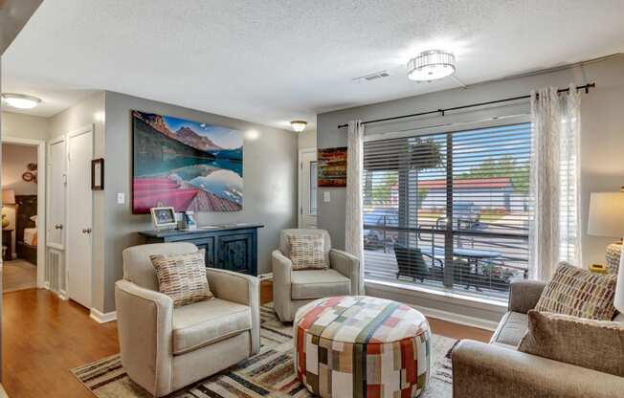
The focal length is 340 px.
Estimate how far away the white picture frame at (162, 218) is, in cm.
377.9
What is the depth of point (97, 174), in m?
3.578
